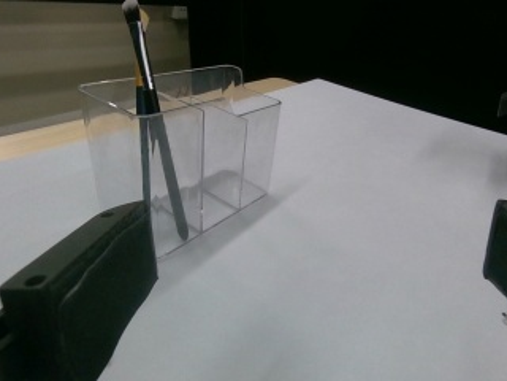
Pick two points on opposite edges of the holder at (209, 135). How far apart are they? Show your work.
True size ≈ 13.0 cm
Edges: (94, 174), (273, 150)
Size in pixels = √((273 - 94)² + (174 - 150)²) = 181 px
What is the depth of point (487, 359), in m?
0.20
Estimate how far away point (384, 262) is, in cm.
25.6
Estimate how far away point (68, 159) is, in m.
0.31
